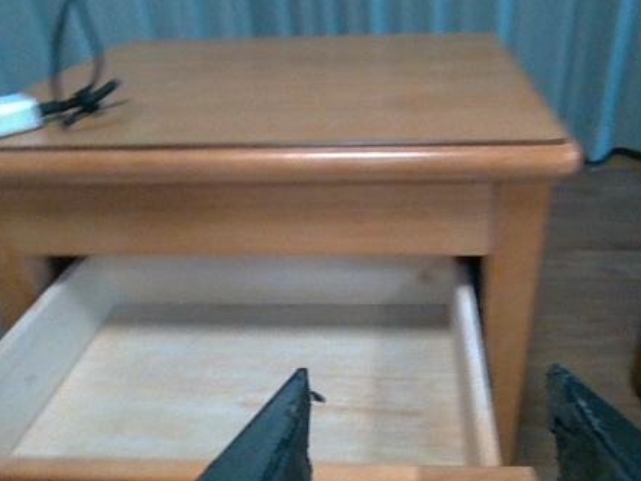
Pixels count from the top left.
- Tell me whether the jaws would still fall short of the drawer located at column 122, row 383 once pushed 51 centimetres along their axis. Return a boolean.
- False
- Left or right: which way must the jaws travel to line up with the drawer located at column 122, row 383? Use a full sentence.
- With the gripper as reference, the drawer located at column 122, row 383 sits to the left.
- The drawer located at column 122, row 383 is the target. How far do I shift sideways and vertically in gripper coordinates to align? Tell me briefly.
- You'd move 21.4 centimetres to the left and 25.7 centimetres down.
